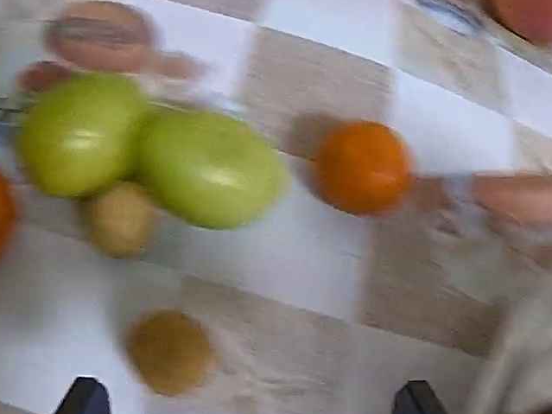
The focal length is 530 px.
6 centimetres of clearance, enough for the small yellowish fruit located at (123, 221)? yes
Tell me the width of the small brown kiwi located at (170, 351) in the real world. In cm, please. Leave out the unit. 2.5
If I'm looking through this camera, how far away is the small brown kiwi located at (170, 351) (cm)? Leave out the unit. 15.3
